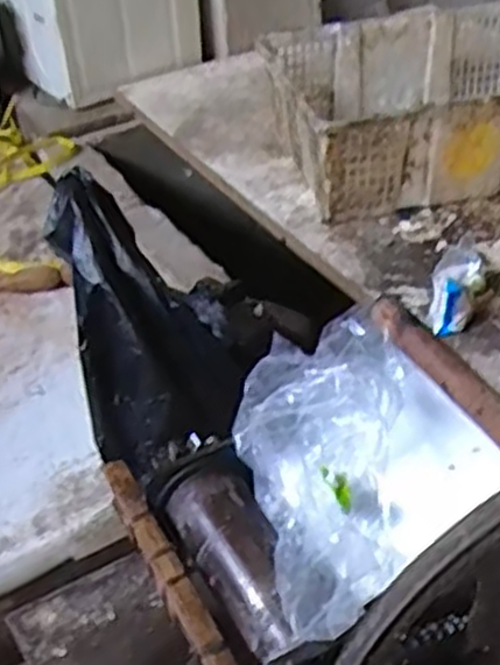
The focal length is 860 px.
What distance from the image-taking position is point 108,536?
88.2 centimetres

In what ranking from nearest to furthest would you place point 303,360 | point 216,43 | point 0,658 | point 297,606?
1. point 297,606
2. point 303,360
3. point 0,658
4. point 216,43

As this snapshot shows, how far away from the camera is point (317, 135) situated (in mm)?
1151

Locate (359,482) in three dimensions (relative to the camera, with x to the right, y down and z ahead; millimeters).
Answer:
(70, 96, 539)

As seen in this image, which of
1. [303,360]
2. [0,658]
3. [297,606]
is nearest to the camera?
[297,606]

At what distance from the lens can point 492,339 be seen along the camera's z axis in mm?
1040

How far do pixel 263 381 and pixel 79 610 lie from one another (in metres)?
0.35

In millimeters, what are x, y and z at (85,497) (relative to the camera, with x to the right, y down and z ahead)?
(-176, 178, 906)

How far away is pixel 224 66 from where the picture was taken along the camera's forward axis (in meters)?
1.75

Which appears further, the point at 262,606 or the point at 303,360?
the point at 303,360

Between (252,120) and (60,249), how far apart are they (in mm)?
717

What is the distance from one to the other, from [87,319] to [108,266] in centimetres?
5.7

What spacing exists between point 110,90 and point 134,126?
95 millimetres

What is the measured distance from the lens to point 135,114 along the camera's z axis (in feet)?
5.30

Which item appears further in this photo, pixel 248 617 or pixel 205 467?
pixel 205 467

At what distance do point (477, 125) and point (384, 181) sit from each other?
0.14 m

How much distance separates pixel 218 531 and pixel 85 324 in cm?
38.1

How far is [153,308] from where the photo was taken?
863 millimetres

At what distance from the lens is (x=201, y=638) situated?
47.2 centimetres

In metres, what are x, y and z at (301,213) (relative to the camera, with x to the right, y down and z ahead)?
(0.075, -0.173, 1.277)

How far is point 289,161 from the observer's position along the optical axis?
1384 mm

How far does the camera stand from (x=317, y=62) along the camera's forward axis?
1.42 m
